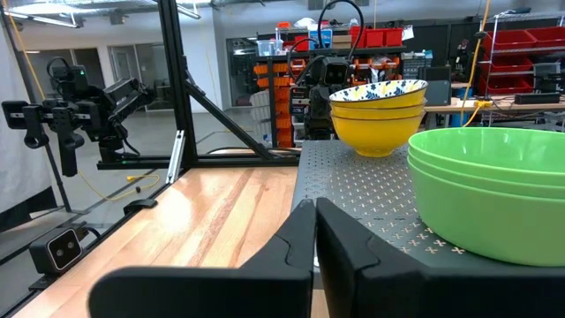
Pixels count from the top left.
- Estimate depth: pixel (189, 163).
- around 80.4 centimeters
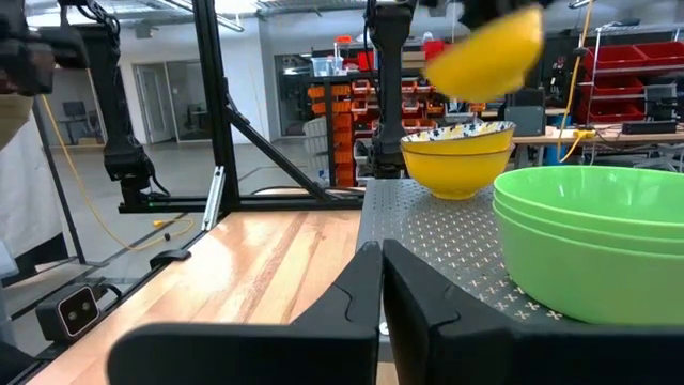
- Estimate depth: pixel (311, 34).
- around 475.2 centimeters
